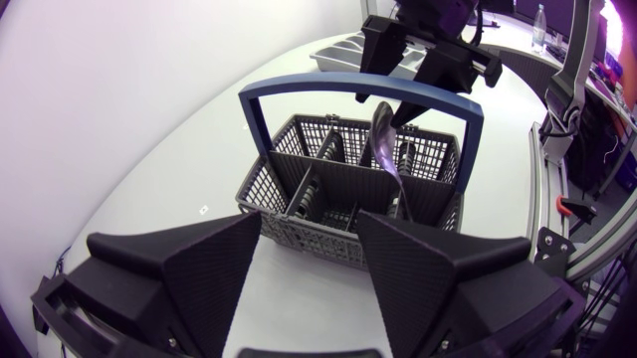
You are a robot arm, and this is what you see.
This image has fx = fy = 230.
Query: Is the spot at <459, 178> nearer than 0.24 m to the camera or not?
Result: yep
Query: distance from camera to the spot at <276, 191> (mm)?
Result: 305 mm
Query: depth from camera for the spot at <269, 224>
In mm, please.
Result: 244 mm
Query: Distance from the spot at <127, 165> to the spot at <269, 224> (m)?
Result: 0.597 m
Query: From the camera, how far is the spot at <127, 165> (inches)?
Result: 21.1 in
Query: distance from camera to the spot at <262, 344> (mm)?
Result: 213 mm
